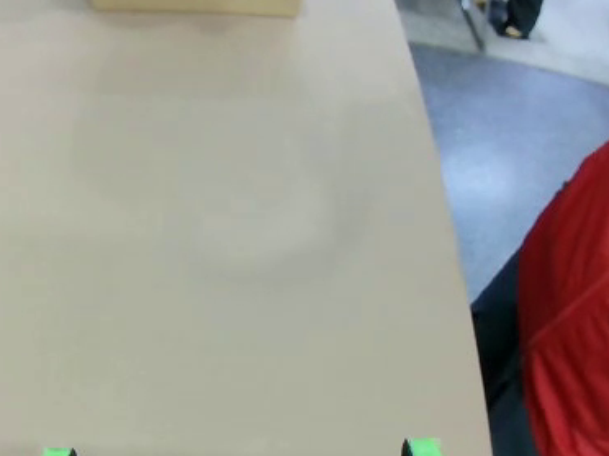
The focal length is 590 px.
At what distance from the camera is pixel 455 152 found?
188.7cm

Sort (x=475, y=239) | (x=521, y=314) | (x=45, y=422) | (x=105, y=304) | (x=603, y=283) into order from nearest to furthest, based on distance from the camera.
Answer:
(x=45, y=422)
(x=105, y=304)
(x=603, y=283)
(x=521, y=314)
(x=475, y=239)

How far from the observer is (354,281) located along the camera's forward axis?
20.15 inches

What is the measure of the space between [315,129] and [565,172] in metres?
1.652

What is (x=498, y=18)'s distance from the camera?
233.2 cm

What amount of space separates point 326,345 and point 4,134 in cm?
36.5

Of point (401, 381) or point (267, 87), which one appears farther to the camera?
point (267, 87)

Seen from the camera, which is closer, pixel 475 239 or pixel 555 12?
pixel 475 239

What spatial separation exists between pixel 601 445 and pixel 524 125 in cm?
168.3

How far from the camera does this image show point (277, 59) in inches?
25.38

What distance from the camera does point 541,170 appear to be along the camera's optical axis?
6.377ft

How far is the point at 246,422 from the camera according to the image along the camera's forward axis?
42.7 cm

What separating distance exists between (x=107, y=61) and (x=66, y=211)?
7.79 inches

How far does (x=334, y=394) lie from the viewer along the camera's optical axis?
453 mm

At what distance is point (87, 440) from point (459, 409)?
11.66 inches

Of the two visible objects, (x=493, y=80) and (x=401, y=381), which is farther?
(x=493, y=80)

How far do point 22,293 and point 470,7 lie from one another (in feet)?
7.817

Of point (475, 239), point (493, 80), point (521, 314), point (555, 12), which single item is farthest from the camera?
point (555, 12)

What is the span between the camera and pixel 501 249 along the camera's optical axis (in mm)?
1726

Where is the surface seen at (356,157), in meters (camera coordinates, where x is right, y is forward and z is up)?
(0.052, 0.587, 0.070)

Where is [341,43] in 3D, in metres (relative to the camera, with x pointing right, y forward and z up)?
(0.047, 0.682, 0.218)

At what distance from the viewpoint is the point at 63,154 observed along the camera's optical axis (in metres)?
0.524

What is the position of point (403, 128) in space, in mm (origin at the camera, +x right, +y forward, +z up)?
(106, 624, 106)
